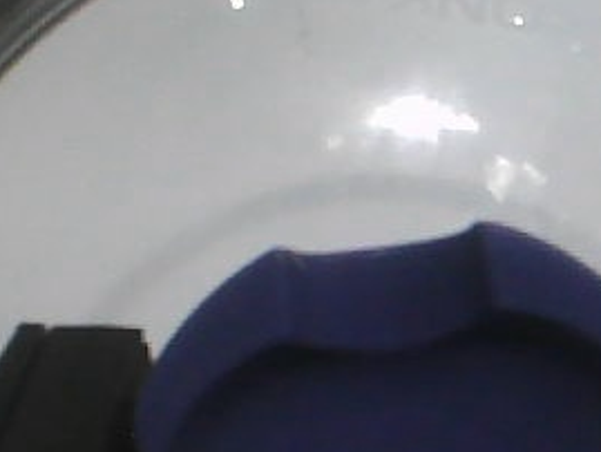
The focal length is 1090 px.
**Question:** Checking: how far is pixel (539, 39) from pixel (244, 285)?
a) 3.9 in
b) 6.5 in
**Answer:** b)

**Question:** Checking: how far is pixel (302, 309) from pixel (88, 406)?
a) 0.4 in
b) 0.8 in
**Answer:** b)

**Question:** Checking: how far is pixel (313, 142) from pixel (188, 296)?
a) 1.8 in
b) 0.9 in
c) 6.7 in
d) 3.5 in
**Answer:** a)

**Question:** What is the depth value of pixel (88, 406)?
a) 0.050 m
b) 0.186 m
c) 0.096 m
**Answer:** c)

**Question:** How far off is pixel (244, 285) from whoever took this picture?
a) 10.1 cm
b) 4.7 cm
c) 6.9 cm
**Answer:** a)

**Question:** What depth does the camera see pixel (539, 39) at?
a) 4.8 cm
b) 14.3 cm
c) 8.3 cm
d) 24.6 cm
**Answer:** d)

